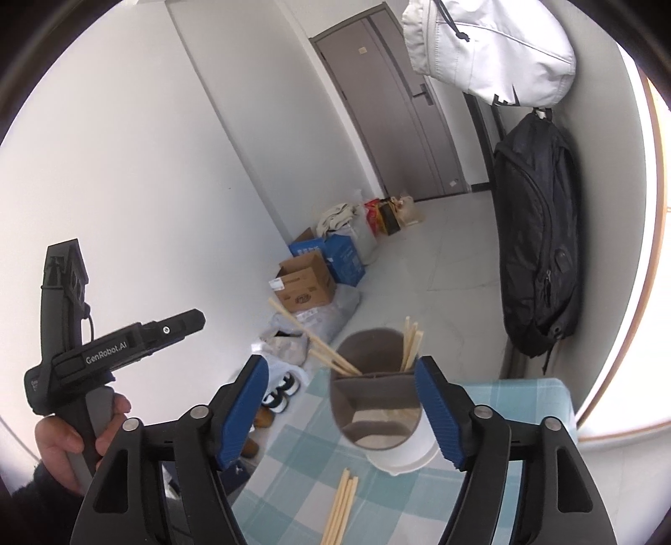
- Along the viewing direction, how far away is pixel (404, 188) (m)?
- I'd say 2.390 m.
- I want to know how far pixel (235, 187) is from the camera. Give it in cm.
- It's about 116.3 cm away.
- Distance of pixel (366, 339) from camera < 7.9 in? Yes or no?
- No.
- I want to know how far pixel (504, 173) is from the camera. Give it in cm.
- That's 33.2 cm.
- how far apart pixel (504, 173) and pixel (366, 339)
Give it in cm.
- Around 34.7 cm, point to point.
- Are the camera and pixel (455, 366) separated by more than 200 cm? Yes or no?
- No.
